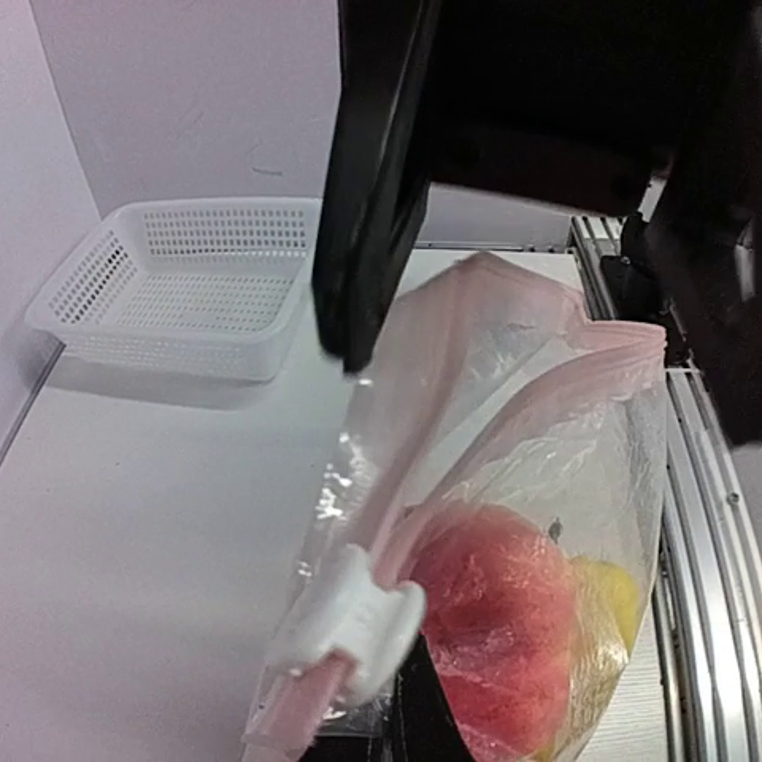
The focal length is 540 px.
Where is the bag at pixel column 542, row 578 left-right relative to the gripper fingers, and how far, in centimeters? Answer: right 3.8cm
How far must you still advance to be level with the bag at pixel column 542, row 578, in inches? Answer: 1.1in
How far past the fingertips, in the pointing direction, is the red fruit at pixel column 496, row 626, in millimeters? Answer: 17mm
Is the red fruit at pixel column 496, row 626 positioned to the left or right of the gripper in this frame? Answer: right
